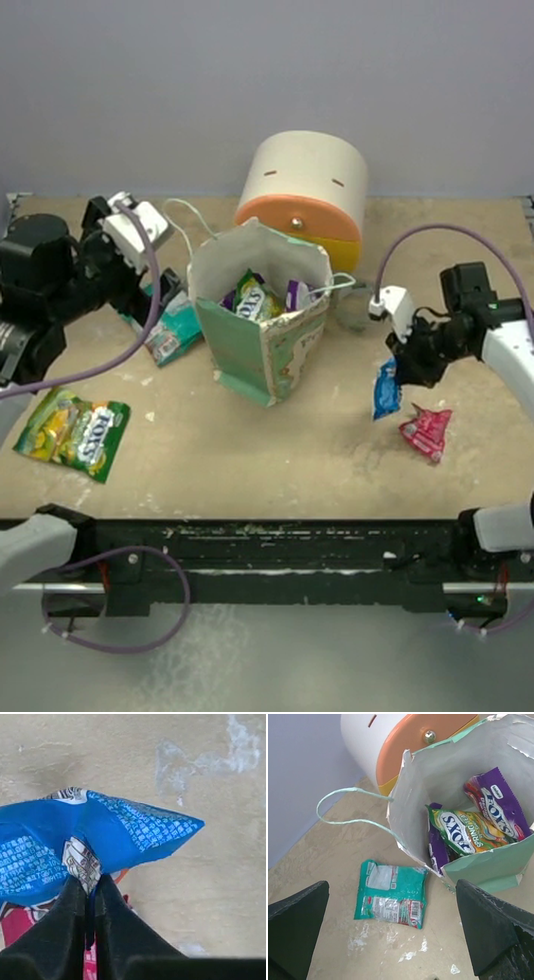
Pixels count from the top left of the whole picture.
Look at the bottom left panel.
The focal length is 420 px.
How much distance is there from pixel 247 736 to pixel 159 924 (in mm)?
121

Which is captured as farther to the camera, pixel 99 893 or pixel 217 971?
pixel 99 893

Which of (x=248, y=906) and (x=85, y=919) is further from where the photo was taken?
(x=248, y=906)

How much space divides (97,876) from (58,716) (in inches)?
5.02

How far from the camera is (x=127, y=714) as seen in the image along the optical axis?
22.4 cm

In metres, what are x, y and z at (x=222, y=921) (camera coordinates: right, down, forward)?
(0.054, 0.045, 0.260)

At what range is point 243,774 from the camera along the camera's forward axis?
0.23m

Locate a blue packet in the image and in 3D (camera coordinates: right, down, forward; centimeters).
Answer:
[33, 859], at (-3.4, 0.4, 13.9)

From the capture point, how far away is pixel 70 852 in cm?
12.9

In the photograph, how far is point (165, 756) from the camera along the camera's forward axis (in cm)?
23.0

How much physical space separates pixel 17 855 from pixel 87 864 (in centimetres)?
2.8

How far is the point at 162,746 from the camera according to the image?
0.23m

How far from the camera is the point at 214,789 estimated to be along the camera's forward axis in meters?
0.24

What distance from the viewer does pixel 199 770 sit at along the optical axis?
0.23 m

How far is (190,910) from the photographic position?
258 millimetres

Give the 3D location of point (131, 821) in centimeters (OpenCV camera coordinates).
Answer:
(-0.1, -0.8, 12.8)

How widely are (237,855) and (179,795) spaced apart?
0.161ft

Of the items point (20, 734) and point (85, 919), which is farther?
point (20, 734)
